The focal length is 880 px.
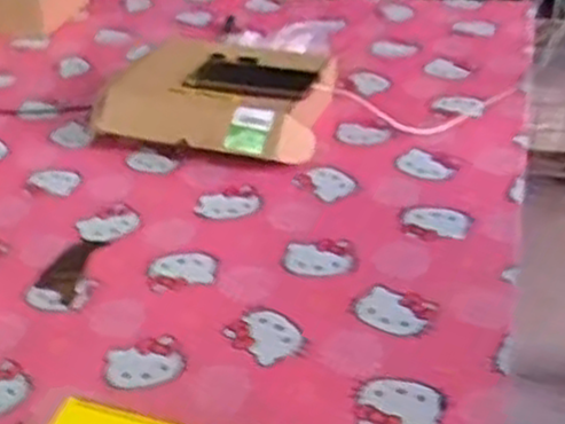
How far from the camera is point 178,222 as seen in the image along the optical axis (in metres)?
1.147

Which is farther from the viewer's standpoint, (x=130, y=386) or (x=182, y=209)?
(x=182, y=209)

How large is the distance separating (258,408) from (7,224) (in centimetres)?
50.0

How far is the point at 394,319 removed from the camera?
0.978 meters

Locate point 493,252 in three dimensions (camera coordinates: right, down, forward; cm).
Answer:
(24.5, 5.0, 107.9)

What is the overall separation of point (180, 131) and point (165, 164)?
0.187 ft

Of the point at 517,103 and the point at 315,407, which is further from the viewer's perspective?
the point at 517,103

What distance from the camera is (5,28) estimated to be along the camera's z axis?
1.766m

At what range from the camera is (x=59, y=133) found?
53.22 inches

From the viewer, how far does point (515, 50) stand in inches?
65.81

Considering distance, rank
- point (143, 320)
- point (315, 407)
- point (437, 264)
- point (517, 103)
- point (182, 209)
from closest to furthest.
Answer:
1. point (315, 407)
2. point (143, 320)
3. point (437, 264)
4. point (182, 209)
5. point (517, 103)

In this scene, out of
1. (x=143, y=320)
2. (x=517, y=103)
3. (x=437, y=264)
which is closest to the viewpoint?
(x=143, y=320)

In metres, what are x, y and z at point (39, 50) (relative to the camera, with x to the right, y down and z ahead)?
(-0.456, -0.302, 1.652)

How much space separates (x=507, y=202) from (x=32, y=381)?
0.645m

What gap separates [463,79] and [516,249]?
56.0 centimetres

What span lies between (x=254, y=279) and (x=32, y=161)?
17.84 inches

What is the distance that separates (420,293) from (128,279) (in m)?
0.336

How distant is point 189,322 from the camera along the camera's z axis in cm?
96.3

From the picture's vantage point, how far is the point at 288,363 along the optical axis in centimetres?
90.9

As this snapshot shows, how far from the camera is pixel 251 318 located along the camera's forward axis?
0.972 metres

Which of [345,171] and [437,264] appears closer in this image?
[437,264]

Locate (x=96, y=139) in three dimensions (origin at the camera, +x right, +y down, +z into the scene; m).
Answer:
(-0.281, -0.110, 1.329)

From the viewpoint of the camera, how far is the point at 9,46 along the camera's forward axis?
1679 mm
